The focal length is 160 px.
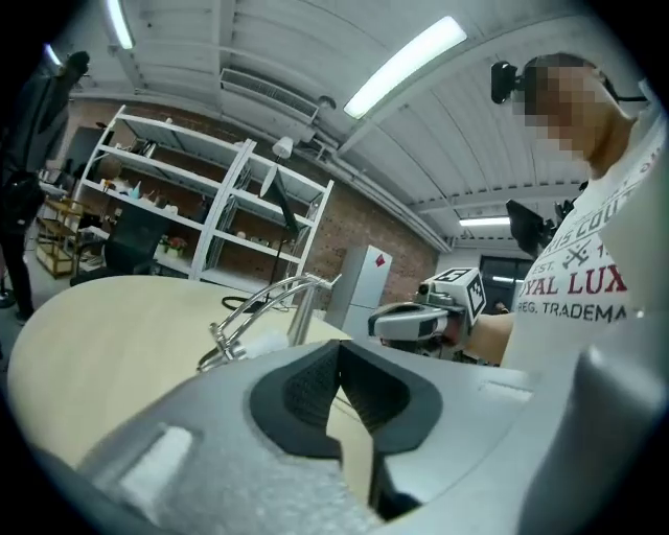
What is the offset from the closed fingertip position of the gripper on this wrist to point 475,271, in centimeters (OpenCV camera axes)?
(20.1, -4.6, 8.0)

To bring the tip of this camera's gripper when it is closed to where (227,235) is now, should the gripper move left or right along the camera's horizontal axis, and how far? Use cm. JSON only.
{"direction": "left", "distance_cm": 98.6}

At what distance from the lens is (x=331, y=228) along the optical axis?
8.049ft

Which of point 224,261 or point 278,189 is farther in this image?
point 224,261

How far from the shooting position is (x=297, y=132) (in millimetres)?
1619

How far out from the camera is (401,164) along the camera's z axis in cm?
204.6

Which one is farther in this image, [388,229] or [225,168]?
[388,229]

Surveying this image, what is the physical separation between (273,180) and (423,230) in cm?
337.4

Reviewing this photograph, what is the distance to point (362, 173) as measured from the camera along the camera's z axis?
2.108 metres

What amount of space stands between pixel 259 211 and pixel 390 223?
2.404m

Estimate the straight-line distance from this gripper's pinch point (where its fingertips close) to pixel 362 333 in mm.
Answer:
2313

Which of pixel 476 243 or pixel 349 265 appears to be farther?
pixel 476 243

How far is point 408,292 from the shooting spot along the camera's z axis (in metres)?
3.499

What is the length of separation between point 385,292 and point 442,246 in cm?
200.2

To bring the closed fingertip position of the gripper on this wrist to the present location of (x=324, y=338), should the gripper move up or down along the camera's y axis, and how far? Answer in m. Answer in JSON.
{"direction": "down", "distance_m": 0.240}

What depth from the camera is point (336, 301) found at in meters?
2.335

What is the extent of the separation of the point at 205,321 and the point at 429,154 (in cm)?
264.7

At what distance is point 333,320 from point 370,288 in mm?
701

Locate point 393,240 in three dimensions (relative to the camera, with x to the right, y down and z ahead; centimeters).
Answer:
(120.7, -52.8, 310.4)

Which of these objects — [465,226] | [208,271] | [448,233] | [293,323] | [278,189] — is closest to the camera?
[293,323]

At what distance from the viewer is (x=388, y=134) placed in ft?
5.220

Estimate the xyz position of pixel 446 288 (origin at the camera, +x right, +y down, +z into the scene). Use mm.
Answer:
(165, 33, 202)

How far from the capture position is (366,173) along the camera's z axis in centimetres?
257.8

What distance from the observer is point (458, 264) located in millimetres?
3550

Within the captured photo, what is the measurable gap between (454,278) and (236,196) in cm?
186.2

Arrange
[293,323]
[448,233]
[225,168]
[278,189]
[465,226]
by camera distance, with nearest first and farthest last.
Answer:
[293,323], [278,189], [225,168], [465,226], [448,233]

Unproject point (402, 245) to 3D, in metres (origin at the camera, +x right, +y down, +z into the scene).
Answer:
(1.478, -0.467, 3.247)
